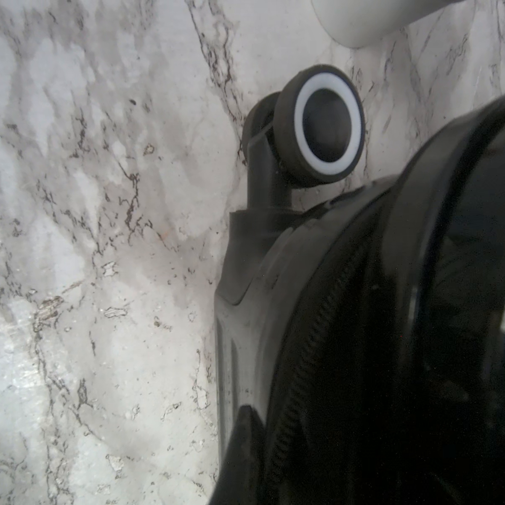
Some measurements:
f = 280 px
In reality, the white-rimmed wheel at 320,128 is 0.046 metres wide.
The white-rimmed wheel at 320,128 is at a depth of 0.135 metres.
